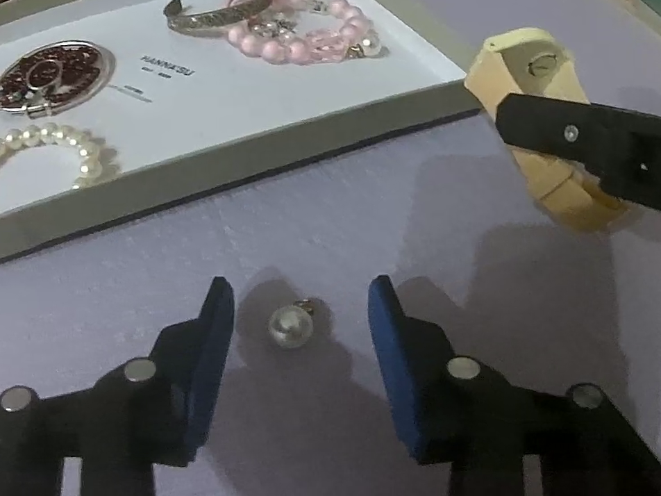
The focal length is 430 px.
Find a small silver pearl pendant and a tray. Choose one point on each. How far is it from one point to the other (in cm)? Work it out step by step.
Small silver pearl pendant: at (290, 326), depth ≈ 12.4 cm
Tray: at (190, 119), depth ≈ 18.6 cm
Offset in the image plane ≈ 8.6 cm
Depth offset = 18.6 − 12.4 = 6.2 cm
Total distance = √(offset in the image plane² + depth offset²) = √(8.6² + 6.2²) = 10.6 cm
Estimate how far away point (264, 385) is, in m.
0.117
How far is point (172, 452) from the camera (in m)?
0.062
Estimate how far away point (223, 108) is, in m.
0.193
